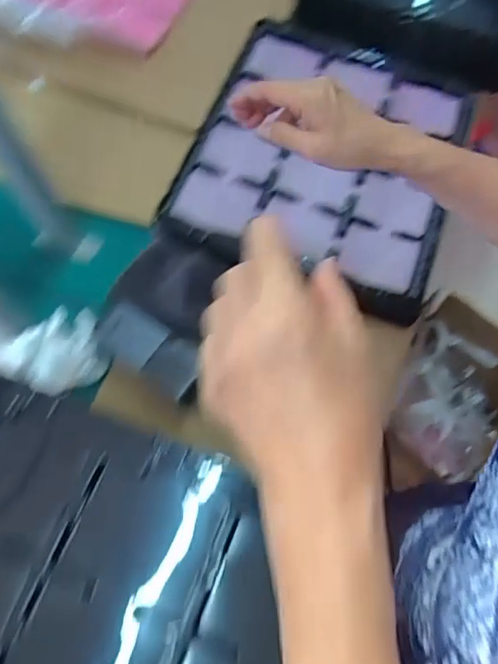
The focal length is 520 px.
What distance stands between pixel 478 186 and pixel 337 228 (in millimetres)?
221

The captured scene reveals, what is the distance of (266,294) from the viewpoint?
0.831 ft

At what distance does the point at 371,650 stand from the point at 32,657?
250 millimetres

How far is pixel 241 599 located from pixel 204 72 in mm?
891

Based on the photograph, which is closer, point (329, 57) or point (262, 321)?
point (262, 321)

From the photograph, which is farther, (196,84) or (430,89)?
(196,84)

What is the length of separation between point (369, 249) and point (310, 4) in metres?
0.357

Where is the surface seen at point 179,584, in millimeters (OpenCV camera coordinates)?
(-45, 168, 368)

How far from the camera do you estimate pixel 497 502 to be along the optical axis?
0.922 ft

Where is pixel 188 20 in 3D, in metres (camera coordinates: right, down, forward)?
(-0.097, -0.506, 0.818)

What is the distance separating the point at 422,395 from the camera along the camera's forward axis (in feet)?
3.721

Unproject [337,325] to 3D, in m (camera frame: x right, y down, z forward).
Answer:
(0.043, -0.004, 0.249)

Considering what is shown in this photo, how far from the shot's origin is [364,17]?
69.2 centimetres

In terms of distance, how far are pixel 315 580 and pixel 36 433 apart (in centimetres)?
26.8

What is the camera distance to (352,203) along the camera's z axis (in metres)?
0.630

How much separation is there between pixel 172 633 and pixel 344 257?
41.2 cm

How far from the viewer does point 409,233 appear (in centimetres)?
61.7

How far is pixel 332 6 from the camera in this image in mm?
689

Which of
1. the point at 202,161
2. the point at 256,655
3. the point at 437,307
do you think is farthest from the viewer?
the point at 437,307

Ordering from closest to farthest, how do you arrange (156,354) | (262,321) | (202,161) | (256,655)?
(262,321) < (256,655) < (156,354) < (202,161)

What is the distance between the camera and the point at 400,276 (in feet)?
1.963

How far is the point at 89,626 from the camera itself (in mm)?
372

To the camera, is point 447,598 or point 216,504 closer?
point 447,598
